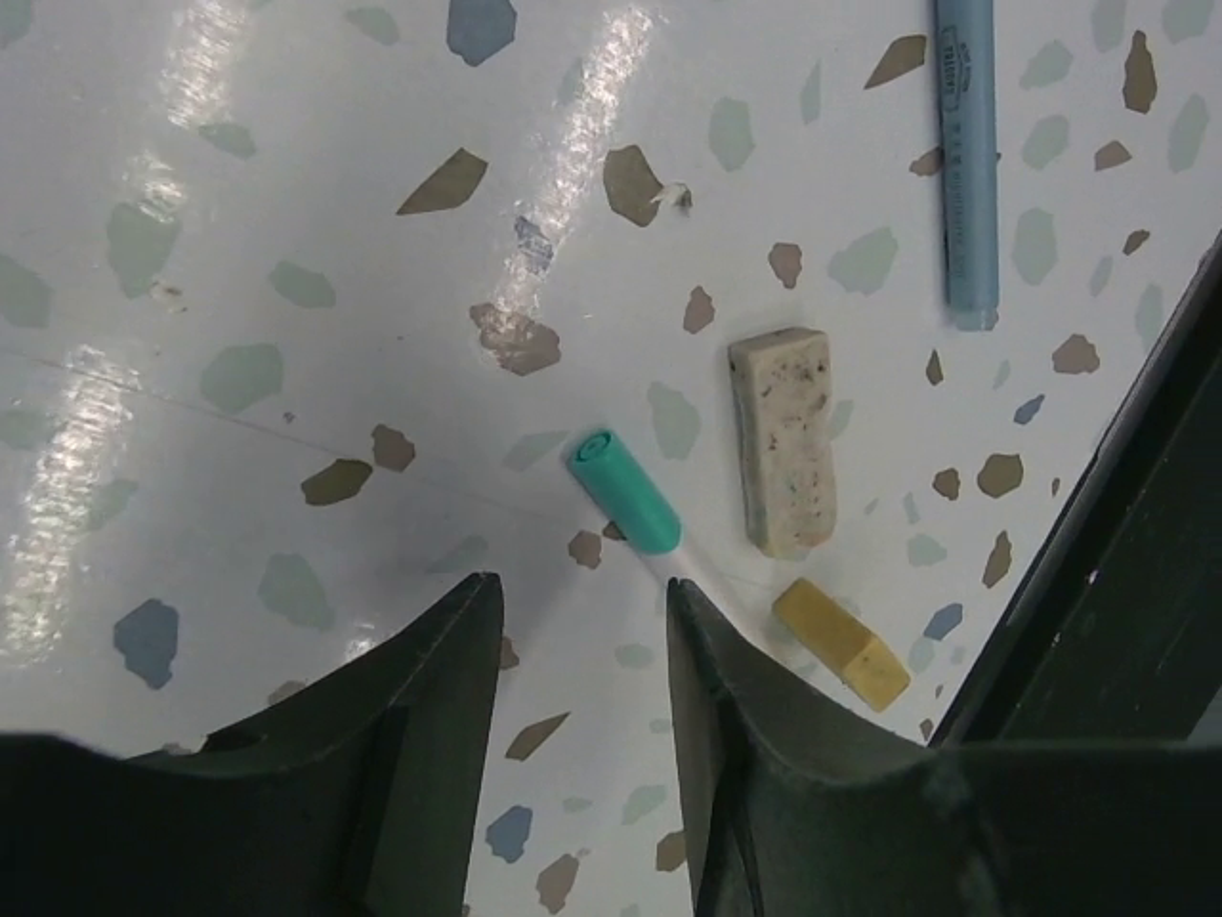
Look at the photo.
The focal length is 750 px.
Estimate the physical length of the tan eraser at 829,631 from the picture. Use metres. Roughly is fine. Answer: 0.04 m
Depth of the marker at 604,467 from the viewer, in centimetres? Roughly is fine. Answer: 16 cm
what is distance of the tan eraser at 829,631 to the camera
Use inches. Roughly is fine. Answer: 7 in
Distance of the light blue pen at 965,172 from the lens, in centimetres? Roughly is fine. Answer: 17 cm
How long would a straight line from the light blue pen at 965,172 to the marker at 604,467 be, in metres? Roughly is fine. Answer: 0.11 m
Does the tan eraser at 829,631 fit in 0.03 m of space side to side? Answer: yes
